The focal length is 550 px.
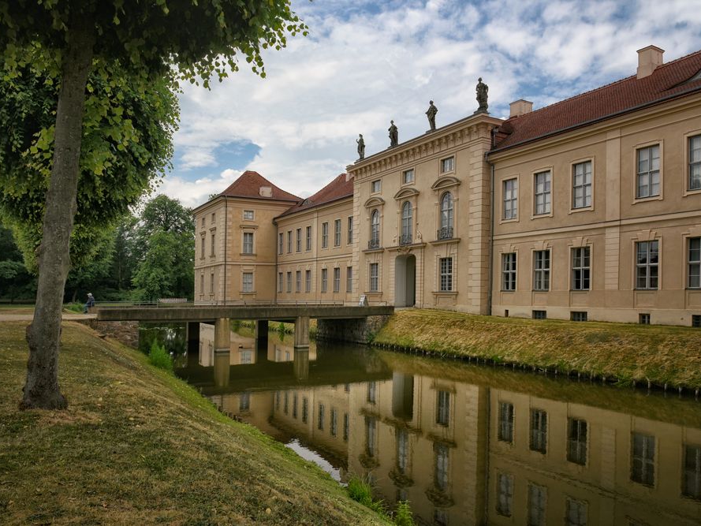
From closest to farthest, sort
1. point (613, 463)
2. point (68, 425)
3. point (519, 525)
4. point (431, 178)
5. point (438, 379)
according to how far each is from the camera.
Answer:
1. point (68, 425)
2. point (519, 525)
3. point (613, 463)
4. point (438, 379)
5. point (431, 178)

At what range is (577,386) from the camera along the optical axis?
17.2m

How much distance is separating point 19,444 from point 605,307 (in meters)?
22.2

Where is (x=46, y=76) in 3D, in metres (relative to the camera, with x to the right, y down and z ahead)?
(-6.51, -3.98, 11.53)

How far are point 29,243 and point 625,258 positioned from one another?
957 inches

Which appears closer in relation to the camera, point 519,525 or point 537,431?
point 519,525

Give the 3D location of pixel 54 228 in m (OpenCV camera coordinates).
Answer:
(-3.63, -0.42, 6.61)

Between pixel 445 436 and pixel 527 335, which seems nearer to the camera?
pixel 445 436

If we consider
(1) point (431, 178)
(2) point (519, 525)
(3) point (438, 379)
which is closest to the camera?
(2) point (519, 525)

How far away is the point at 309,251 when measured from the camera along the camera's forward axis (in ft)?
152

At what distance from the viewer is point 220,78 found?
315 inches

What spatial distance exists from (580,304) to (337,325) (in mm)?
14783

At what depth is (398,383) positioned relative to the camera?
60.9ft

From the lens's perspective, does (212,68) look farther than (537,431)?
No

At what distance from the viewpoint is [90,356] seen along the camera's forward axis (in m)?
12.1

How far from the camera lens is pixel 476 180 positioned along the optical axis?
28761 millimetres

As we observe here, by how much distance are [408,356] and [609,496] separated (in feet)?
57.3

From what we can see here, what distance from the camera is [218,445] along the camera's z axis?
6.73 meters

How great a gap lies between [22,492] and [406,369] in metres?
18.2

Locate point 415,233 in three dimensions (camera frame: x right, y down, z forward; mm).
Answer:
(3866, -1791, 32862)

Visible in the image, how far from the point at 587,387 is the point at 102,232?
16054mm

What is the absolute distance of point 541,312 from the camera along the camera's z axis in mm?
25678

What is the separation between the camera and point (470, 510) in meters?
8.06
